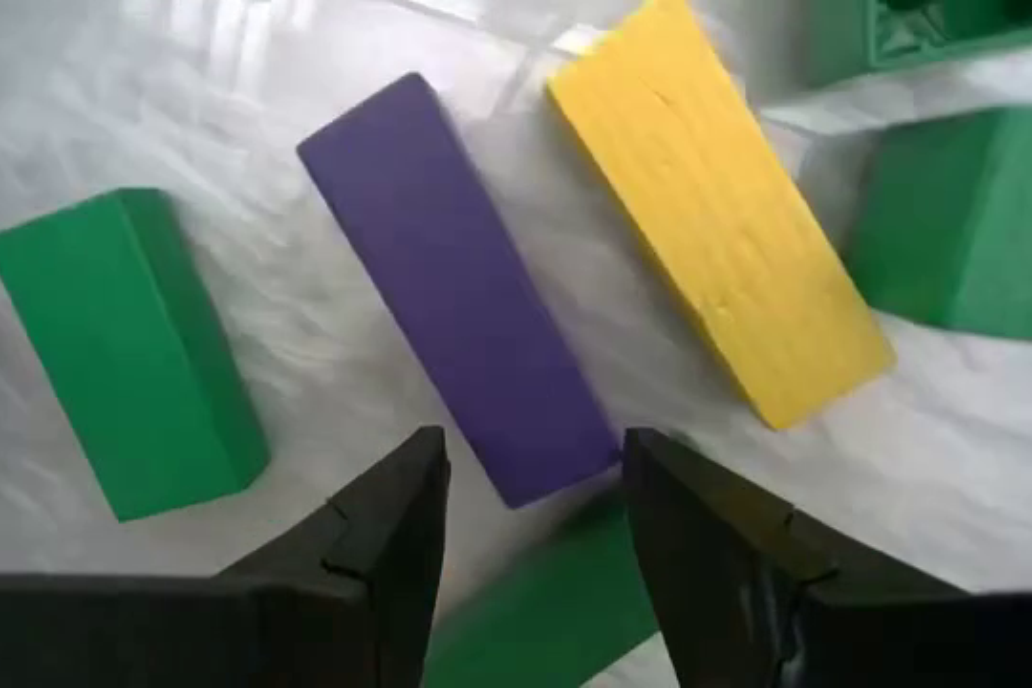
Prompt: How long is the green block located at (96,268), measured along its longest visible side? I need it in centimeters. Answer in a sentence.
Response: That's around 6.0 cm.

